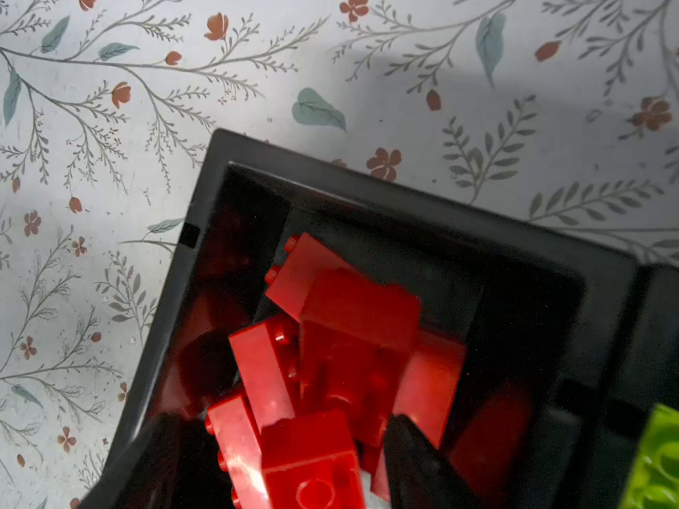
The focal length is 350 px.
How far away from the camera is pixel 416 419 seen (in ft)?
0.431

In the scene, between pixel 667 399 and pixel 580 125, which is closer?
pixel 667 399

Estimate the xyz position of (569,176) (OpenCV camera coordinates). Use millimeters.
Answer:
(98, -32, 169)

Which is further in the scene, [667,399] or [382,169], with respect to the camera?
[382,169]

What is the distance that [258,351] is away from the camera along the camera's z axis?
0.471 feet

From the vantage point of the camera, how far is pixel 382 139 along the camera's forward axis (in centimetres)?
17.9

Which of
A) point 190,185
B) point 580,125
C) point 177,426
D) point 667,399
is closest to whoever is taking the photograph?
point 667,399

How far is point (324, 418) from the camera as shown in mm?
118

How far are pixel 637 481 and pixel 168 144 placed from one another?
224 millimetres

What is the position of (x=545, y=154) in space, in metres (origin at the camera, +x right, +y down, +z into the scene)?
(0.089, -0.042, 0.171)

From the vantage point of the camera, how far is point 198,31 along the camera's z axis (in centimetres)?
19.3

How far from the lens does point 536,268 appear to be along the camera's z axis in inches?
3.98

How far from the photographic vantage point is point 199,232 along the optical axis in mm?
109

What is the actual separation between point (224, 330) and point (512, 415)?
104 millimetres

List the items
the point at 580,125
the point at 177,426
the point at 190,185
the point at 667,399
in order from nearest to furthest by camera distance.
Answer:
the point at 667,399, the point at 177,426, the point at 580,125, the point at 190,185

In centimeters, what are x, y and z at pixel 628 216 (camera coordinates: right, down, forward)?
(11.8, -1.5, 16.7)

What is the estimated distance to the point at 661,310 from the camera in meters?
0.093

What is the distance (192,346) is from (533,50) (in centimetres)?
19.1

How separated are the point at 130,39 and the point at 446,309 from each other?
23.7cm

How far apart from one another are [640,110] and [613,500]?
0.146m

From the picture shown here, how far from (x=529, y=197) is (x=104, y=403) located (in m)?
0.250

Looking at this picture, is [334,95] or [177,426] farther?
[334,95]

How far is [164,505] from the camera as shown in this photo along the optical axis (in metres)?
0.088
